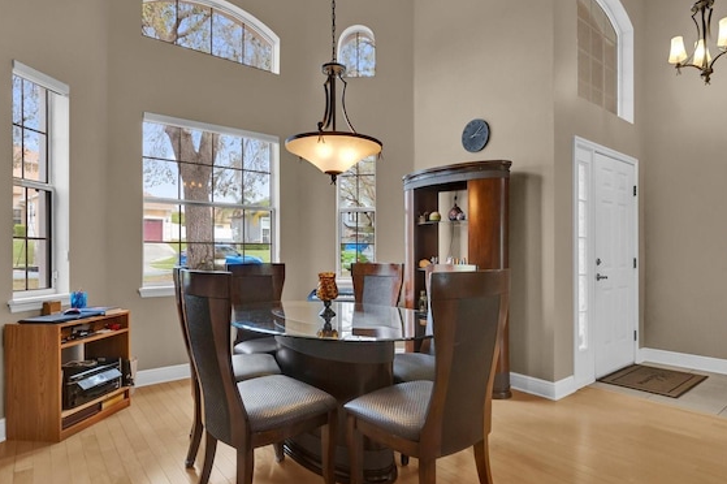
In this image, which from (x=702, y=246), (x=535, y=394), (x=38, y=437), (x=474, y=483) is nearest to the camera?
(x=474, y=483)

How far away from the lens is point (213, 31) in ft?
15.3

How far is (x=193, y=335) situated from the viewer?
6.73 ft

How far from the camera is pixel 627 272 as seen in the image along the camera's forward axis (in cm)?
453

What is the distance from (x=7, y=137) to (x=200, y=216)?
1753mm

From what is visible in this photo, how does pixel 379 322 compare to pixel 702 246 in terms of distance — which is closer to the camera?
pixel 379 322

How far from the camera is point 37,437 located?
2826 mm

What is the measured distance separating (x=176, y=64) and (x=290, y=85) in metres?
1.21

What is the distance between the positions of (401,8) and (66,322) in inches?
176

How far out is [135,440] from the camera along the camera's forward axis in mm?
2820

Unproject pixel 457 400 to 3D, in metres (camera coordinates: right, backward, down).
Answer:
(0.38, -1.79, 0.64)

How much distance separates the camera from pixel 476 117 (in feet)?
13.6

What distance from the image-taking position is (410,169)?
4991 mm

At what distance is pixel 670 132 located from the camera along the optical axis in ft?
15.3

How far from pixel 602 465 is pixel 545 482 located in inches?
17.3

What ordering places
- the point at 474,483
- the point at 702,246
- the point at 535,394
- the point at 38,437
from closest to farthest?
the point at 474,483
the point at 38,437
the point at 535,394
the point at 702,246

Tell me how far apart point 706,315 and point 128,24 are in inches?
241

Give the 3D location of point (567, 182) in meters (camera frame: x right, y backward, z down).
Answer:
(1.70, -3.72, -0.49)

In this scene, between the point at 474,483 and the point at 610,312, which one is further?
the point at 610,312

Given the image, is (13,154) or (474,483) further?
(13,154)

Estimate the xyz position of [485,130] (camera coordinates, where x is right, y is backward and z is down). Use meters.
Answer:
(1.10, -4.05, -1.00)

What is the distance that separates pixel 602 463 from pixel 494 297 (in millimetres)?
1449

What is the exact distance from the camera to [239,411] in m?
1.86
